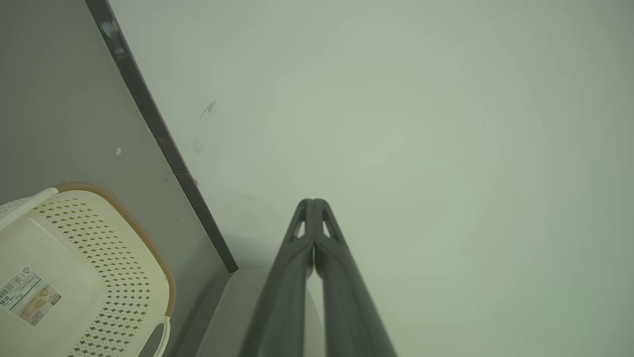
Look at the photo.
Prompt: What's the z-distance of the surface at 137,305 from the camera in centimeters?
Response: The z-distance from the camera to the surface at 137,305 is 41.7 cm.

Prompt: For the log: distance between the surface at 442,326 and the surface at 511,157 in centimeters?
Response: The Euclidean distance from the surface at 442,326 to the surface at 511,157 measures 70.2 cm.

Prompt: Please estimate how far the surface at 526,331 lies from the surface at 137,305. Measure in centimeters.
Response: A straight line from the surface at 526,331 to the surface at 137,305 would be 123.3 cm long.

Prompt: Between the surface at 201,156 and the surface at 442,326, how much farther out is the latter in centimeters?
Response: The difference in camera distance, the surface at 442,326 minus the surface at 201,156, is 25.1 cm.

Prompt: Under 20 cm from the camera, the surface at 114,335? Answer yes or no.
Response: no

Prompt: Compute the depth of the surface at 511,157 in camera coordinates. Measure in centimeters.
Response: The scene depth at the surface at 511,157 is 51.8 cm.

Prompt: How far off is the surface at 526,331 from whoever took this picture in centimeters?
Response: From the lens, the surface at 526,331 is about 83.2 cm away.

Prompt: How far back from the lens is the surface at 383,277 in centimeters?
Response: Measured from the camera, the surface at 383,277 is 77.3 cm away.

